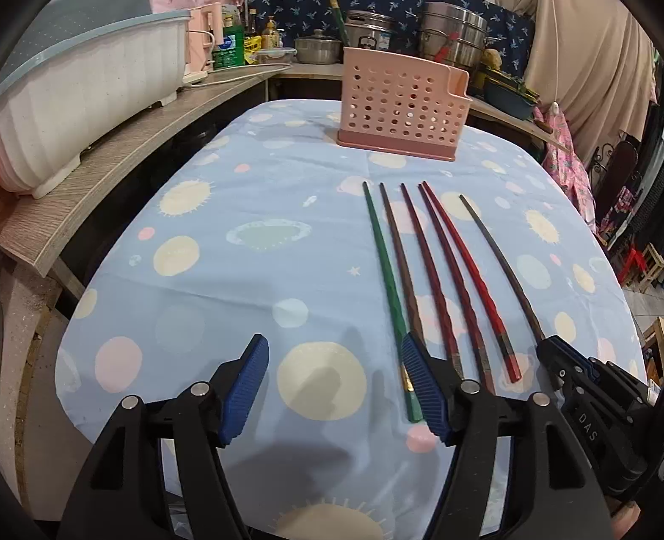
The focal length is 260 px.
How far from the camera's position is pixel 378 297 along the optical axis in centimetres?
18.8

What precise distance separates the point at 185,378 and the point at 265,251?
0.12m

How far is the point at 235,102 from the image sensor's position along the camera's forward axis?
0.56 m

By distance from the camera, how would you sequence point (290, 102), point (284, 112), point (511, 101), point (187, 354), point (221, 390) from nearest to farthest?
1. point (221, 390)
2. point (187, 354)
3. point (284, 112)
4. point (290, 102)
5. point (511, 101)

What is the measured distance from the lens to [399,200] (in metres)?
0.26

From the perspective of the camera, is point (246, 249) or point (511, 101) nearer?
point (246, 249)

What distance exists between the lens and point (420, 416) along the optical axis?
13.2 cm

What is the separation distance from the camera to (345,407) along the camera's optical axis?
0.452 ft

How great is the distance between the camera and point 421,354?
0.10 m

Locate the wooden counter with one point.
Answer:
(121, 153)

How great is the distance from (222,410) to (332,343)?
0.337 feet

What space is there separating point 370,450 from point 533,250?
0.27 meters

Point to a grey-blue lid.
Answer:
[72, 20]

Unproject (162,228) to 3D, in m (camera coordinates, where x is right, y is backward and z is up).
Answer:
(-0.172, -0.221, 0.042)

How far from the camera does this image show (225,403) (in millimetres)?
69

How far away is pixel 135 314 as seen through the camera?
0.527 ft

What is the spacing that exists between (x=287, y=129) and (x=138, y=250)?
29.4 centimetres

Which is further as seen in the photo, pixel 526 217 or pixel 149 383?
pixel 526 217

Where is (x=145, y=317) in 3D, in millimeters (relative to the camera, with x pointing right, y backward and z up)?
(-144, -161, -37)
